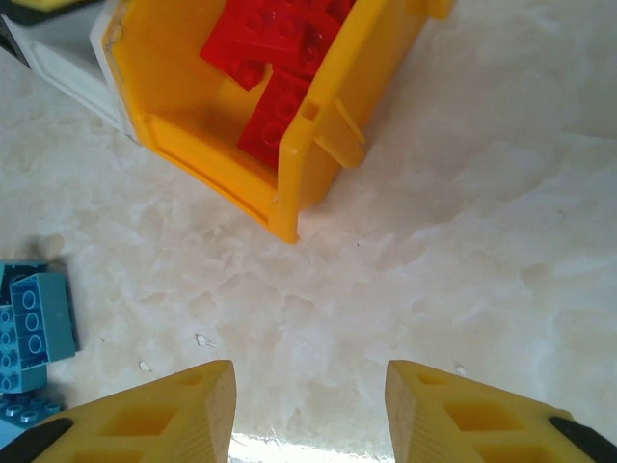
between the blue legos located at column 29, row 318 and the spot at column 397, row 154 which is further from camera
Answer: My answer is the blue legos located at column 29, row 318.
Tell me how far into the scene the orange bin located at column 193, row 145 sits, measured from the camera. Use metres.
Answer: Roughly 0.202 metres from the viewpoint.
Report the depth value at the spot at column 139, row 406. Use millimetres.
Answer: Approximately 70 millimetres.
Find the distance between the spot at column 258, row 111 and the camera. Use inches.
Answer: 8.3 inches from the camera.
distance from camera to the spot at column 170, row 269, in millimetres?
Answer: It's roughly 255 millimetres from the lens.
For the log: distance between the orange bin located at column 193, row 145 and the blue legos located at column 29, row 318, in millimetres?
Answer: Estimated: 191 millimetres.
